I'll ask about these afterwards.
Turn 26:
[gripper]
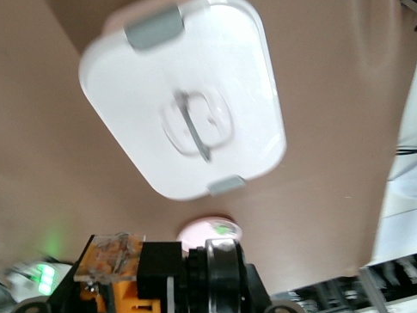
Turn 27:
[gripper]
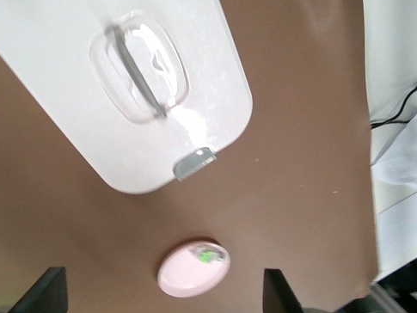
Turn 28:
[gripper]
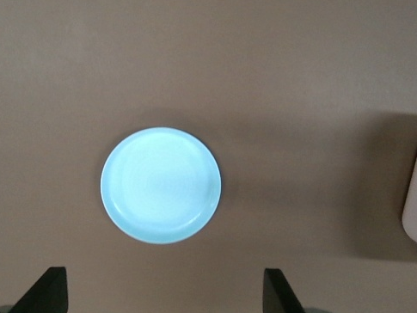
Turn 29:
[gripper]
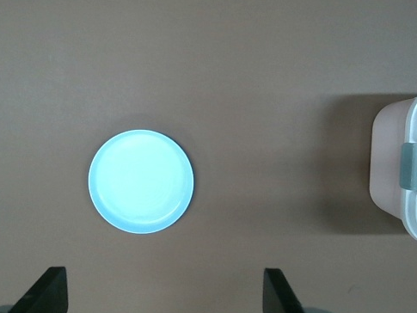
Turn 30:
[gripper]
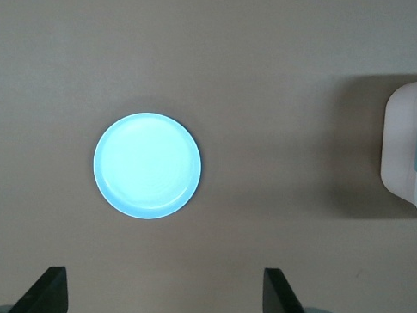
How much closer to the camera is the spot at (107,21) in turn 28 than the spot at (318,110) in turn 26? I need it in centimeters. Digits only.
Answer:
25.3
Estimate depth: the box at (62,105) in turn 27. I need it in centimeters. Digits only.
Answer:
37.6
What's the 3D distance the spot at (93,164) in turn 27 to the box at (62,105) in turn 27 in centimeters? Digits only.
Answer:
8.9
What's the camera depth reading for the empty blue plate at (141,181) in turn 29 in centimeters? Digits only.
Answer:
59.3
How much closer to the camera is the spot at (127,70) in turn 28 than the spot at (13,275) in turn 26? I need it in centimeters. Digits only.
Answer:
48.3
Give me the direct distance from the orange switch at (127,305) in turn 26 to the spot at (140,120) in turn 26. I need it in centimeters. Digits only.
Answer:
36.6
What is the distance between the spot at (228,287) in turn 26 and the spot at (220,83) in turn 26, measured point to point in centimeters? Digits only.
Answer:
35.3
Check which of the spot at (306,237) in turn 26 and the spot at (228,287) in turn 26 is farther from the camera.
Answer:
spot at (306,237) in turn 26
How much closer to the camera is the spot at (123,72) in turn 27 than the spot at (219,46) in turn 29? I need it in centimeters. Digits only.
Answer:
20.5
